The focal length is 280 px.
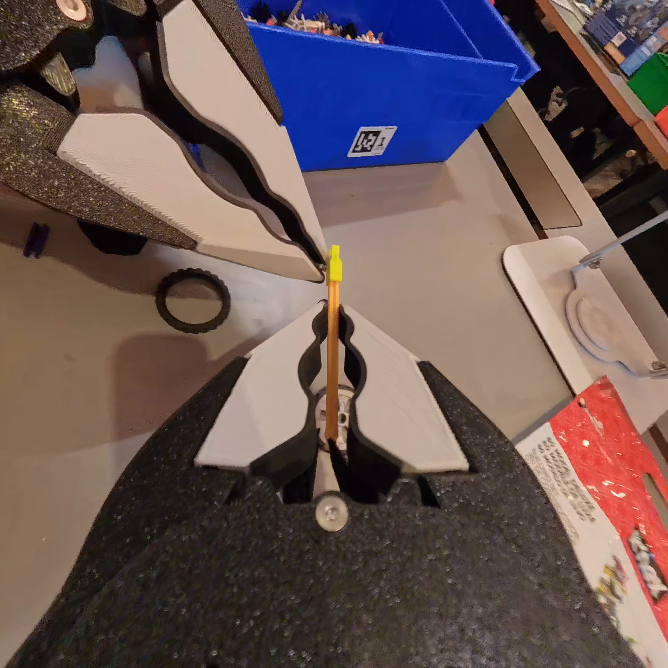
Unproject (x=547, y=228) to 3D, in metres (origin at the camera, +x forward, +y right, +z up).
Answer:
(0.362, 0.276, 0.136)

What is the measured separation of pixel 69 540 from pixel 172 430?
12.6 centimetres

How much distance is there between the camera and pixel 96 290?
0.17m

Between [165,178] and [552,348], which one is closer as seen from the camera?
[165,178]

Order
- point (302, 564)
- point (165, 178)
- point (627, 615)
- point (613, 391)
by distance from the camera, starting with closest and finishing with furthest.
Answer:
point (302, 564), point (165, 178), point (627, 615), point (613, 391)

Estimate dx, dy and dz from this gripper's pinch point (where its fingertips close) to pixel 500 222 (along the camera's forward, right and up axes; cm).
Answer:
(18.0, 19.7, 11.7)

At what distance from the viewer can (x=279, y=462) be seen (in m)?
0.07

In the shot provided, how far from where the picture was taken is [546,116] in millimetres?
1678

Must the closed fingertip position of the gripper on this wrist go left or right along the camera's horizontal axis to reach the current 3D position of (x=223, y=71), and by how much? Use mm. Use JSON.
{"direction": "left", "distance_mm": 39}

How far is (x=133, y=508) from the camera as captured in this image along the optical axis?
0.181ft

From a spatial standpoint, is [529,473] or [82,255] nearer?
[529,473]

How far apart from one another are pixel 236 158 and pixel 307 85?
11.2cm

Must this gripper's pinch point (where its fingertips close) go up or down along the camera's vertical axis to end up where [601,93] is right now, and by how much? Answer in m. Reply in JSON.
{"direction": "up", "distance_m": 1.025}

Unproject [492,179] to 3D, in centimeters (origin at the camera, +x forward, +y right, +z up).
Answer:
(35.7, 20.2, 19.8)

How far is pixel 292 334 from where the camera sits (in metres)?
0.11

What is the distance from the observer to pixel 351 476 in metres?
0.18

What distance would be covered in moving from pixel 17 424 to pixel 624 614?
405 millimetres

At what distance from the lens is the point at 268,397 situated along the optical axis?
80mm

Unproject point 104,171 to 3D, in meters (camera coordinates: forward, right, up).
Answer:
(0.083, -0.068, 0.048)

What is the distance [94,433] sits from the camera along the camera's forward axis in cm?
14.8

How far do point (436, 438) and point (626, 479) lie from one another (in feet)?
1.03

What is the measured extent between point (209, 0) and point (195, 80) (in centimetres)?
2.5

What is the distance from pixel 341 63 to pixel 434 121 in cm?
12.7

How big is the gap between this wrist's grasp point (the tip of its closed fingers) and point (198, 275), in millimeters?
103

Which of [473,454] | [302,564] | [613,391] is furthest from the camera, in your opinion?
[613,391]

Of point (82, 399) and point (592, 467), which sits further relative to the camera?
point (592, 467)

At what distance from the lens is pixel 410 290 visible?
0.25 metres
